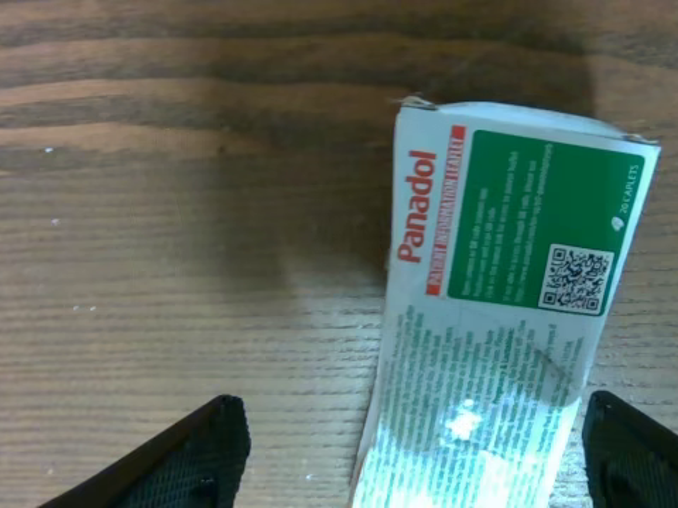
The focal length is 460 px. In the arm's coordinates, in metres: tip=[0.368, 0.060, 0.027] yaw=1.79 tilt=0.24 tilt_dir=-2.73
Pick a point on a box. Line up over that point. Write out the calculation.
Box: at (521, 178)
Going straight down, the gripper lands at: (405, 399)
Offset right in the picture ≈ 0.022 m
Offset up in the picture ≈ 0.049 m
Picture right, in the arm's axes = (cos(yaw), sin(yaw)) = (cos(1.79), sin(1.79)) = (-0.217, 0.976)
Picture up, in the arm's axes = (-sin(yaw), cos(yaw)) = (-0.976, -0.217)
Move = offset right · picture right + offset up · picture up = 0.022 · (-0.217, 0.976) + 0.049 · (-0.976, -0.217) = (-0.053, 0.011) m
Target = tip + move = (0.368, 0.060) + (-0.053, 0.011) = (0.315, 0.071) m
Distance to move = √((-0.053)² + 0.011²) = 0.054 m
Lined up before moving (within 0.02 m)? 0.054 ≥ 0.02, so no
